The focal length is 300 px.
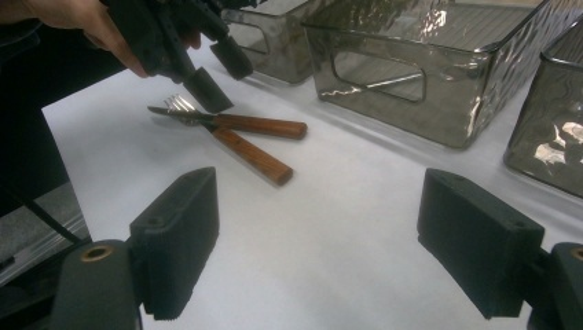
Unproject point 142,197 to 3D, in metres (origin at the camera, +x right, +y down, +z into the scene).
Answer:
(-0.129, 0.028, 0.259)

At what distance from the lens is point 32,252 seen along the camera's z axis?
3.812 ft

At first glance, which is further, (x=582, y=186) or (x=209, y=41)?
(x=209, y=41)

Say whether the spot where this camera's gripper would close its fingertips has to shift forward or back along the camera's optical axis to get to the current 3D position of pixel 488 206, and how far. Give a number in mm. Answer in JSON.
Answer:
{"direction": "back", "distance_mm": 38}

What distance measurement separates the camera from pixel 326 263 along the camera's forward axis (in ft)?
0.592

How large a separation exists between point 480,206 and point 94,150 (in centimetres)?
37.0

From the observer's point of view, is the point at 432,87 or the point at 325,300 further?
the point at 432,87

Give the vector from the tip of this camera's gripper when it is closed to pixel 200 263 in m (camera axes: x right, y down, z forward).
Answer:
(-0.034, 0.020, -0.031)

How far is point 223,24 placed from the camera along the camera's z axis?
27.2cm

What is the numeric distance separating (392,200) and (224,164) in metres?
0.145

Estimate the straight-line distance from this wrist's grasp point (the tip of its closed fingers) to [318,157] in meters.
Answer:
0.135

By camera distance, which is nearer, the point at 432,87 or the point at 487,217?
the point at 487,217

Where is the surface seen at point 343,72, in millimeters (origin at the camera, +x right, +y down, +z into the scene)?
(45, -81, 260)

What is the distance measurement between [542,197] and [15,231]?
1701mm

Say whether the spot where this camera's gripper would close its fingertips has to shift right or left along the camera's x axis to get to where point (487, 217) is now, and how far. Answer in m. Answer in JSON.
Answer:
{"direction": "right", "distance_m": 0.038}

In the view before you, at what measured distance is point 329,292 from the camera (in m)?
0.169

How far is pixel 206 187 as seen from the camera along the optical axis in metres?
0.087

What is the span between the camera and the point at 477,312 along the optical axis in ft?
0.477

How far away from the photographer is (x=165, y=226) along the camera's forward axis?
0.210 feet

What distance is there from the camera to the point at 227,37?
277mm

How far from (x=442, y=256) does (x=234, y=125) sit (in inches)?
9.16

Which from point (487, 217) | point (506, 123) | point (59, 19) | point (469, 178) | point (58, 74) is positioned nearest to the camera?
point (487, 217)

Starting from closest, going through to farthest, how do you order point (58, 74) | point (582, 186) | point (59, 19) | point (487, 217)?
1. point (487, 217)
2. point (582, 186)
3. point (59, 19)
4. point (58, 74)

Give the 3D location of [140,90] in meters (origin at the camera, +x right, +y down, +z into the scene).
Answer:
(-0.209, -0.104, 0.414)

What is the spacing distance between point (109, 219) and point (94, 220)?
0.051ft

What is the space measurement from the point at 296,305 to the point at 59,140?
0.363 meters

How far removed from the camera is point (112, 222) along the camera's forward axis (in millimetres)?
246
